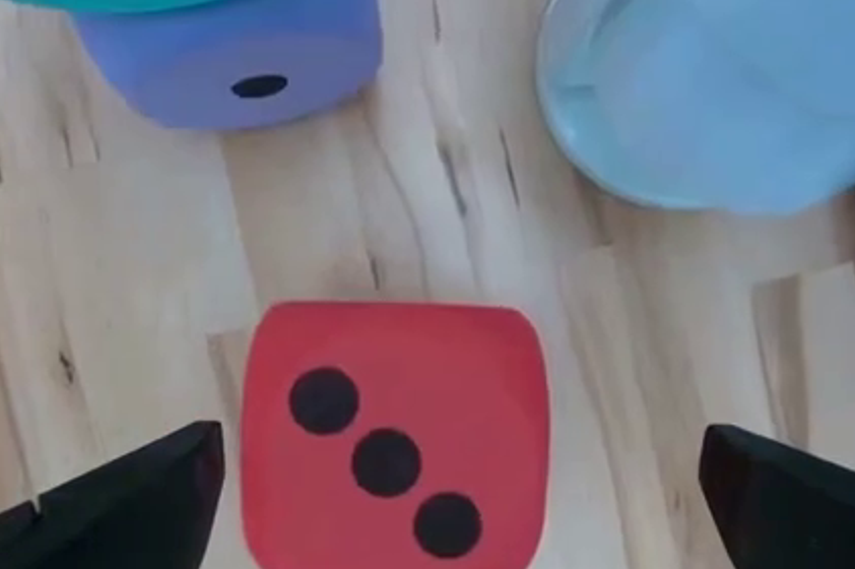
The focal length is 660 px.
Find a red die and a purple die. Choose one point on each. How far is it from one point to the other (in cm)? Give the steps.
Red die: at (395, 427), depth ≈ 16.3 cm
Purple die: at (236, 61), depth ≈ 18.2 cm
Offset in the image plane ≈ 10.8 cm
Depth offset = 18.2 - 16.3 = 1.9 cm
Total distance = √(offset in the image plane² + depth offset²) = √(10.8² + 1.9²) = 11.0 cm
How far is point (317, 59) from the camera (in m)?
0.191
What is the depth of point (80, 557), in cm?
6.8
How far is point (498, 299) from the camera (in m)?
0.245
